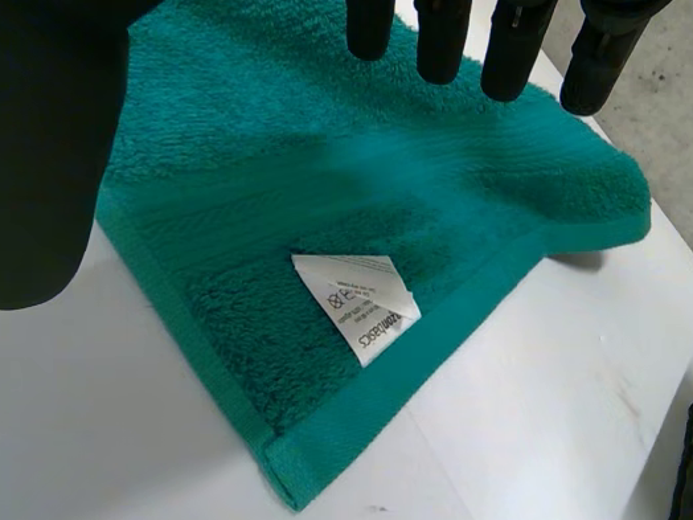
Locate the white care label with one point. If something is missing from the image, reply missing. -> (355, 302)
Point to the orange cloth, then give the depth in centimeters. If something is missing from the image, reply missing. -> missing
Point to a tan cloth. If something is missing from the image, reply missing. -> missing
